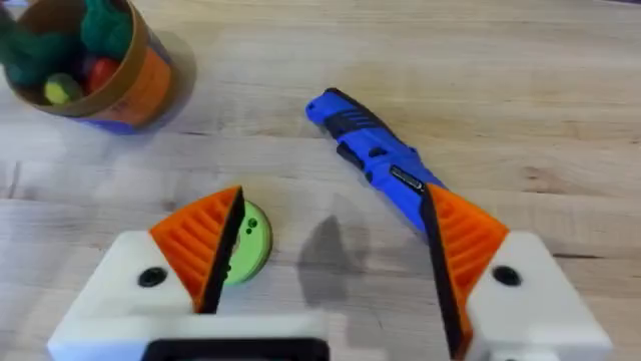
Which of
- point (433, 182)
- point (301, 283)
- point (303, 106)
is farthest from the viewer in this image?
point (303, 106)

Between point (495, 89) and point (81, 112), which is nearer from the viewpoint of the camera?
point (81, 112)

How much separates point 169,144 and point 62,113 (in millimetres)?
105

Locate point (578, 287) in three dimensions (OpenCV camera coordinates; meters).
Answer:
(0.232, 0.103, 0.334)

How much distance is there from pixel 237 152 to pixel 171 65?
0.426 feet

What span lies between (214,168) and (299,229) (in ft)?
0.39

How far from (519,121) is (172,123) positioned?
14.95 inches

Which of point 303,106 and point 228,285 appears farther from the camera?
point 303,106

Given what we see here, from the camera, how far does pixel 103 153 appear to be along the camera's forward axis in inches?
16.75

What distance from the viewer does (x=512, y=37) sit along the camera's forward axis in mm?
401

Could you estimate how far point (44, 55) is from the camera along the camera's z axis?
14.22 inches

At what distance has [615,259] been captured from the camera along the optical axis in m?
0.34

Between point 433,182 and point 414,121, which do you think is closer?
point 433,182

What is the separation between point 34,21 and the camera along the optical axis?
0.37 meters

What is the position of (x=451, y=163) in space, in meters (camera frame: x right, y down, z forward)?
(0.129, -0.011, 0.375)

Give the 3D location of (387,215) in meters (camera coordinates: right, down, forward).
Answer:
(0.063, 0.040, 0.370)

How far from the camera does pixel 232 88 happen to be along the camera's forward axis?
427 mm

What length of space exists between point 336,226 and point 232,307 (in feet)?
0.43

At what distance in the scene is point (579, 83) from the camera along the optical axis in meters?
0.38

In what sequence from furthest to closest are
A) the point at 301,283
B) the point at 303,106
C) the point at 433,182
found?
the point at 303,106 > the point at 301,283 > the point at 433,182

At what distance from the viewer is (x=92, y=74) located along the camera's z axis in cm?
37.5

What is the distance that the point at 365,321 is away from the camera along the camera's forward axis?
34.9 centimetres

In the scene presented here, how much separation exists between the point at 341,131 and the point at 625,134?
0.923ft
